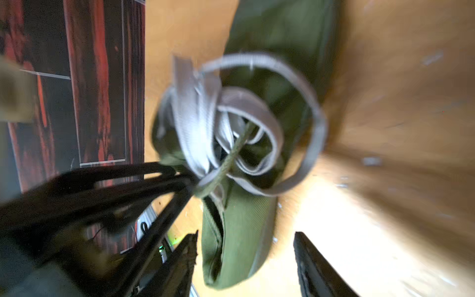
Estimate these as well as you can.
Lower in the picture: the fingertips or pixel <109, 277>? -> Pixel <109, 277>
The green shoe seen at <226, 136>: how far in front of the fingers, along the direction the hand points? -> 0.028 m
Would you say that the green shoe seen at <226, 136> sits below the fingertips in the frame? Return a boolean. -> False
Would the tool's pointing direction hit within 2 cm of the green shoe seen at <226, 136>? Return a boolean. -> False
